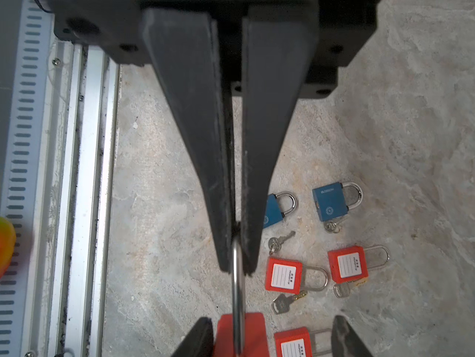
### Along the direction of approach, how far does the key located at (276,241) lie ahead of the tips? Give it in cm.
22.3

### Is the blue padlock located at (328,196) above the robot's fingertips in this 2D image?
yes

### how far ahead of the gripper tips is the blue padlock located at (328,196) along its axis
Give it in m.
0.247

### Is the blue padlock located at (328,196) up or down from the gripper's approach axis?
down

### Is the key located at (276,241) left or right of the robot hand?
right

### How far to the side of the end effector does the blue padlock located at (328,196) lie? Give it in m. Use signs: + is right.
+0.092

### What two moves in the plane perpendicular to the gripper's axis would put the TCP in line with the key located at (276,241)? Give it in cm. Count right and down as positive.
[+1.9, +13.3]

